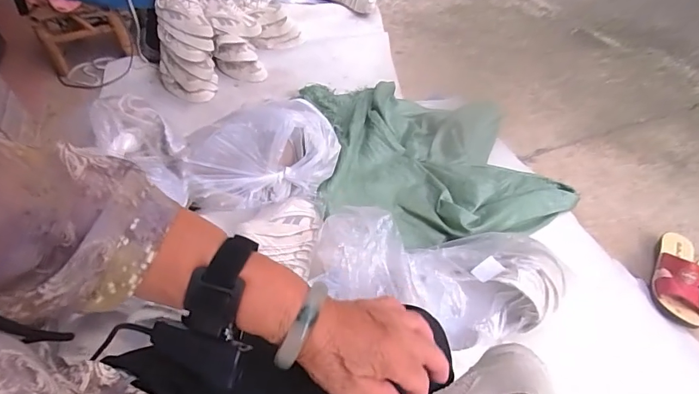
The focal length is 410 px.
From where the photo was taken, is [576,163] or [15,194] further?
[576,163]

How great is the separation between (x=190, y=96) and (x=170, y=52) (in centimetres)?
14.7

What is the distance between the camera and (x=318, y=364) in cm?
28.2

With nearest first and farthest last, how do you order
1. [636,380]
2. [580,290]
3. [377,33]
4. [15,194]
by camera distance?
[15,194]
[636,380]
[580,290]
[377,33]

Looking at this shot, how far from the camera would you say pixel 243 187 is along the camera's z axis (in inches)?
35.03

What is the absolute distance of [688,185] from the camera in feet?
3.818

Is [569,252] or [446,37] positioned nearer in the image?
[569,252]

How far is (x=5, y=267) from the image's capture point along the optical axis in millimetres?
237

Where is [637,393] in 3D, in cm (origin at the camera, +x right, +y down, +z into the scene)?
(52.6, 35.9, 78.5)

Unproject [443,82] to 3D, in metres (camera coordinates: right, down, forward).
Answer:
(0.329, -0.401, 1.447)

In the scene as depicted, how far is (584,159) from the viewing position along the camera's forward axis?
1.220 m

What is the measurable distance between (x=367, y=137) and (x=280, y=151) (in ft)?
1.334

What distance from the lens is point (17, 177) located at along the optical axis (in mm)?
229

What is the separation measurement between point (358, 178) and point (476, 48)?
89.9cm

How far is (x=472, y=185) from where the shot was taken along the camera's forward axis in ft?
3.316

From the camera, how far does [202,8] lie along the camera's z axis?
1.314 meters

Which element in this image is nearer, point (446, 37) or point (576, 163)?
point (576, 163)

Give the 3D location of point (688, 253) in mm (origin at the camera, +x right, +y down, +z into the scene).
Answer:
(772, 128, 974)

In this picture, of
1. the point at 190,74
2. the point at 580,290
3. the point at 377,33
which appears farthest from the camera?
the point at 377,33

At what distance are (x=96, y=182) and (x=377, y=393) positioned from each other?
0.786 ft

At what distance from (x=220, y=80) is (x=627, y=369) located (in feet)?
4.493

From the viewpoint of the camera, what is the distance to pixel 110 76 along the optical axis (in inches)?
56.13

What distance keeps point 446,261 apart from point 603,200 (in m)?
0.568
